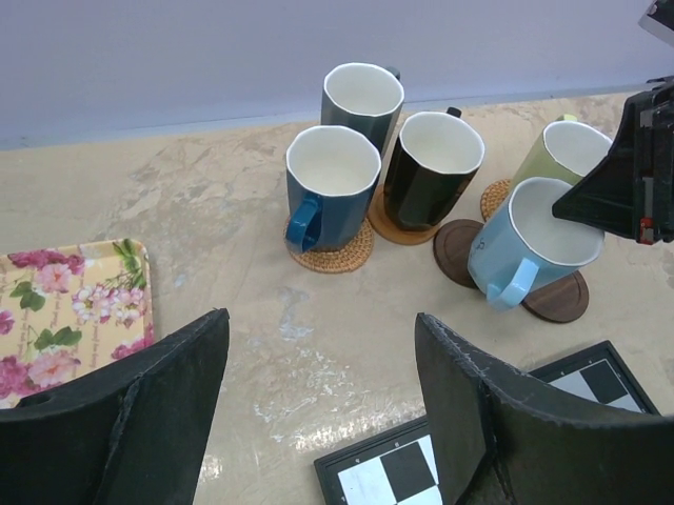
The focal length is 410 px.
- What direction, left or right, puts the gripper in line with the light blue cup seen at column 524, row 247? Tell me briefly.
- Hmm, right.
- Approach-axis distance from fingertips to the light blue cup seen at column 524, row 247, please. Tell me briefly.
- Still 0.135 m.
- The dark brown coaster seen at column 453, row 241: left or right of the hand? Tell me briefly.
- My answer: right.
- How far left or right of the fingertips is the woven coaster seen at column 342, row 260? Tell me briefly.
- Maybe 0.009 m to the right.
- What's the camera's distance to the dark blue cup seen at column 333, row 163? Tell me briefly.
- It's about 0.369 m away.
- Are the gripper and the dark blue cup seen at column 333, row 163 aligned to within 0.05 m? Answer yes or no.
- No.
